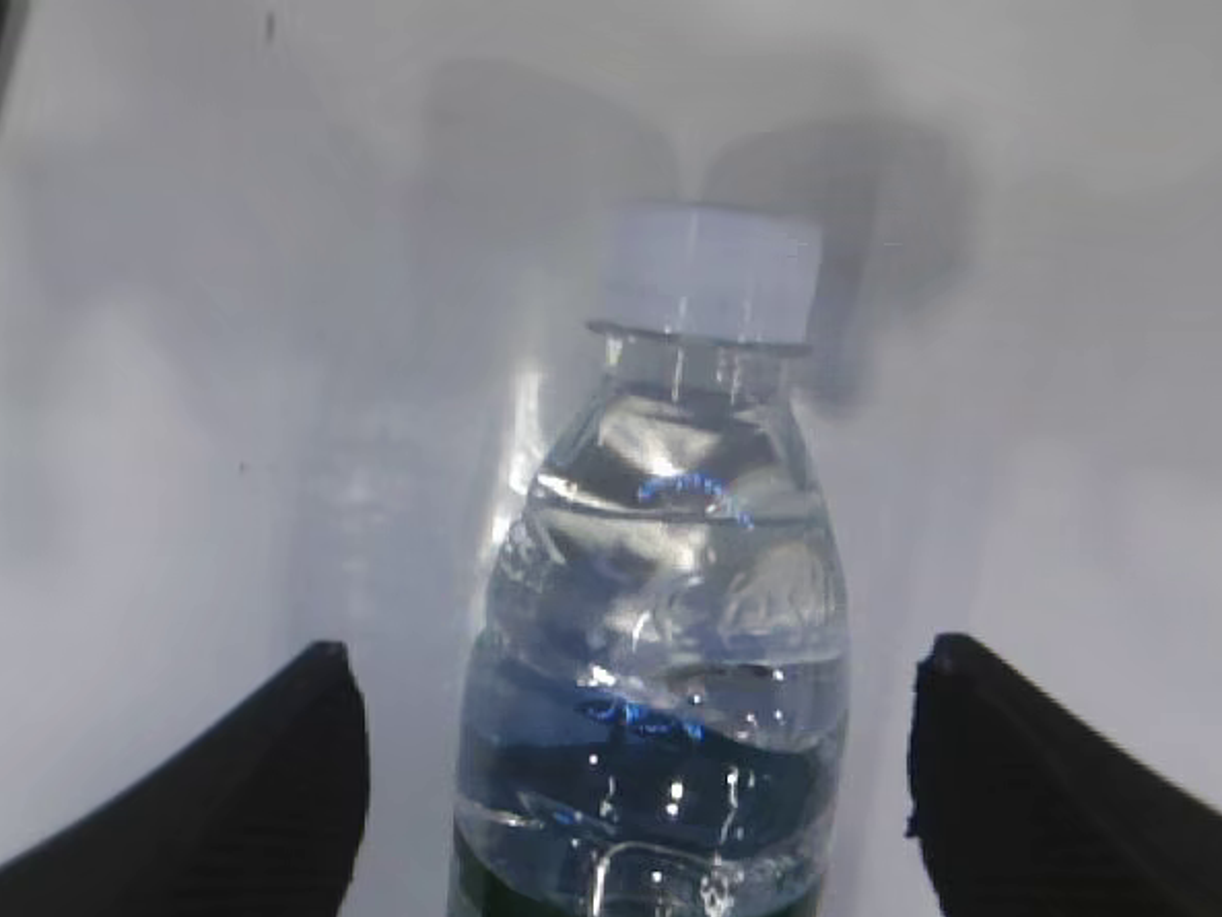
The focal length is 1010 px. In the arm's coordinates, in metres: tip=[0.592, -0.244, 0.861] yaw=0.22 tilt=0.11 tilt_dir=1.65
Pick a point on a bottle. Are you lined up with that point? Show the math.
Bottle: pixel (670, 619)
Going straight down, the gripper lands at: (629, 603)
Gap right in the image ~ 0.006 m
Gap up in the image ~ -0.002 m
Image right, in the arm's axes = (cos(yaw), sin(yaw)) = (cos(0.22), sin(0.22)) = (0.976, 0.218)
Image up, in the arm's axes = (-sin(yaw), cos(yaw)) = (-0.218, 0.976)
Move = gap right * image right + gap up * image up = 0.006 * (0.976, 0.218) + (-0.002) * (-0.218, 0.976) = (0.006, -0.001) m
Target = tip + move = (0.592, -0.244) + (0.006, -0.001) = (0.598, -0.245) m
Distance to move = sqrt(0.006**2 + (-0.001)**2) = 0.006 m
Lined up (within 0.02 m)? 0.006 < 0.02, so yes
